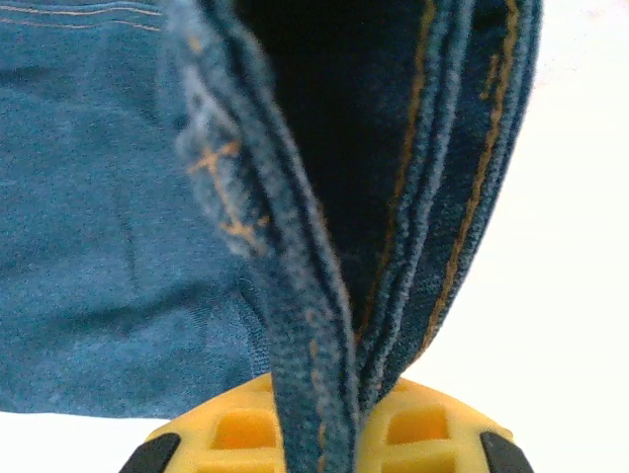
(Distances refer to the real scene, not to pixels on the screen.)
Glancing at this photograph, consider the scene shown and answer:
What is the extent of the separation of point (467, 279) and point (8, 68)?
0.849 ft

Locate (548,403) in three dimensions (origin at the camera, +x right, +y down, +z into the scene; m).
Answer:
(0.102, 0.072, 0.170)

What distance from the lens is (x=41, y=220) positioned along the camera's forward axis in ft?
0.751

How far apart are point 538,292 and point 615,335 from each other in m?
0.033

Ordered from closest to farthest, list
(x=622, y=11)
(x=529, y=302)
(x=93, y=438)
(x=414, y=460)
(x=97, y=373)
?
(x=414, y=460) → (x=622, y=11) → (x=529, y=302) → (x=97, y=373) → (x=93, y=438)

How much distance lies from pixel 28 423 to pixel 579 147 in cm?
37.7

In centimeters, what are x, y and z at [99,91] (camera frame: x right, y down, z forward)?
(-11.0, -7.4, 20.2)

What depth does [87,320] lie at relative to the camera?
0.224 meters

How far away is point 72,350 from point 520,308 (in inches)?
9.35

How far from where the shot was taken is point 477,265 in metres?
0.168

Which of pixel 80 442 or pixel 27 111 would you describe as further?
pixel 80 442

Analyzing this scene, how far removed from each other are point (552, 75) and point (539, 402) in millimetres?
135

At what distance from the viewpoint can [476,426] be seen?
2.58 inches

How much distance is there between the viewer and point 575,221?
15.3 cm

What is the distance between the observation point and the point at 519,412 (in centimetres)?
17.5

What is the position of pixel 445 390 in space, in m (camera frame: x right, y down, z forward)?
(0.061, 0.072, 0.184)

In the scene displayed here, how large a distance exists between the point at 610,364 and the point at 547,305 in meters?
0.034

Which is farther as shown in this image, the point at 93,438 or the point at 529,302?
the point at 93,438

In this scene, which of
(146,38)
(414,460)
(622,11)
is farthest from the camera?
(146,38)

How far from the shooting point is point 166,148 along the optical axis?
7.92 inches

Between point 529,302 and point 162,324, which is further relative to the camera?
point 162,324

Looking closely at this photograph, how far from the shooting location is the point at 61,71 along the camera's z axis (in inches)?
8.16

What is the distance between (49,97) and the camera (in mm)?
211
